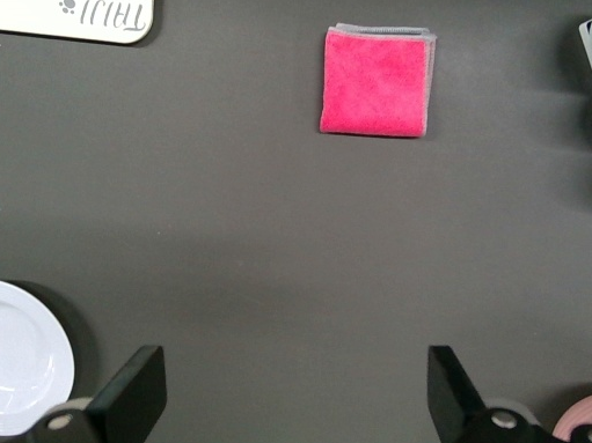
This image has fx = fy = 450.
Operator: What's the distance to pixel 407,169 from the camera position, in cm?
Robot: About 53.0 centimeters from the camera.
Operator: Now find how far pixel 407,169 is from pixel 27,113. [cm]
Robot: Close to 48.0 centimeters.
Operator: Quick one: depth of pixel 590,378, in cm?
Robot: Roughly 55.8 centimeters from the viewpoint.
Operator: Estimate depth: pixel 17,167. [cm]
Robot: About 58.9 centimeters.
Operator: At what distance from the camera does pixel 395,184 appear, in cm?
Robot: Close to 53.6 centimeters.
